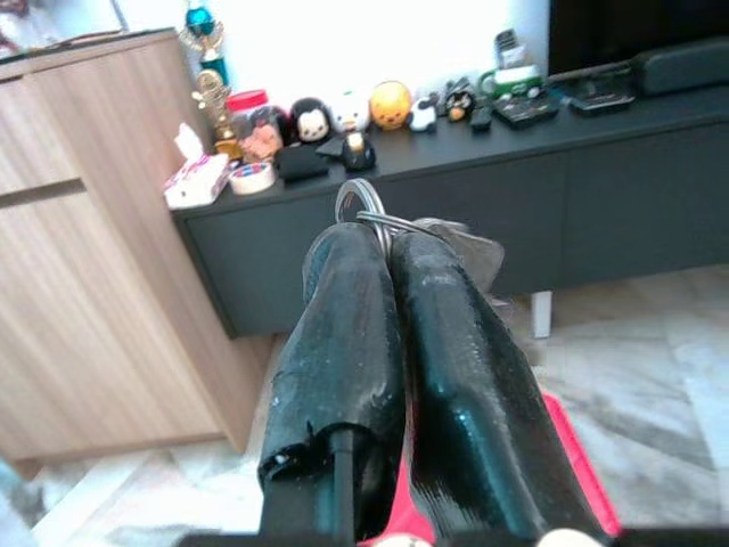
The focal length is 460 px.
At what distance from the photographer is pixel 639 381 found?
104.4cm

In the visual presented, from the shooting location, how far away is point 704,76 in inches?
37.29

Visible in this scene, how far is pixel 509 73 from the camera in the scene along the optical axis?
3.720 ft

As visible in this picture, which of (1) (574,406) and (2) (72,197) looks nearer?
(2) (72,197)

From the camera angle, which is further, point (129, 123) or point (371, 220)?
point (129, 123)

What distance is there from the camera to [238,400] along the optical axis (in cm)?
110.3

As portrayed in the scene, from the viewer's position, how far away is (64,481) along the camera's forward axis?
1.134 m

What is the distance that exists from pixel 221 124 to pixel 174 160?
0.190 meters

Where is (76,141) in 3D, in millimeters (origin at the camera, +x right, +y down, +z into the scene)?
(-448, -194, 726)

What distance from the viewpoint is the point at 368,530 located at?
65 millimetres

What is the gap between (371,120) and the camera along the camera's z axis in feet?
3.936

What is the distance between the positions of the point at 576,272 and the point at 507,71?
1.716ft

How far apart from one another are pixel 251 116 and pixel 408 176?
414mm

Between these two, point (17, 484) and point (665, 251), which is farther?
point (17, 484)

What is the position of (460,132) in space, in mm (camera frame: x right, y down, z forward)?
(220, -294, 1024)

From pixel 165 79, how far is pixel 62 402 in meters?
0.750

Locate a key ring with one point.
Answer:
[362,204]

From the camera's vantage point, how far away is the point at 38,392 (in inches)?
38.79
